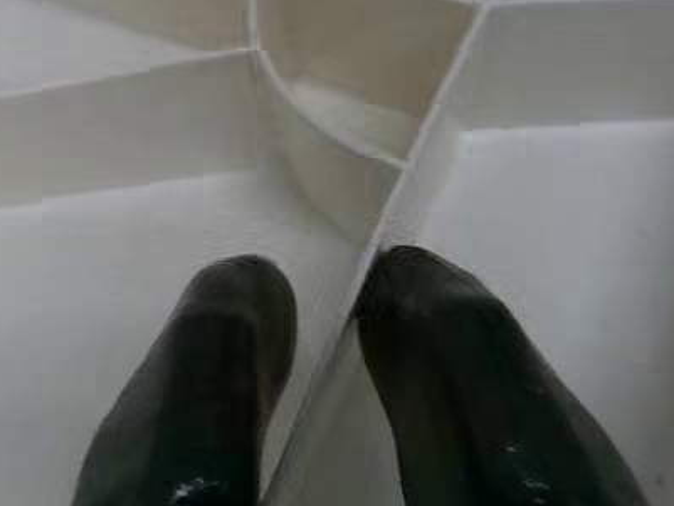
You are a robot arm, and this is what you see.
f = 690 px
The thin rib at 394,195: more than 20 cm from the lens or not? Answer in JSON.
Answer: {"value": false}
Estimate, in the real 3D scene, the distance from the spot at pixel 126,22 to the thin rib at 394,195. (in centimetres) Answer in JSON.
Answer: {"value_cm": 9.4}
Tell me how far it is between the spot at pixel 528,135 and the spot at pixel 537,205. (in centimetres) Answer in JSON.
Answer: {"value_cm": 1.5}
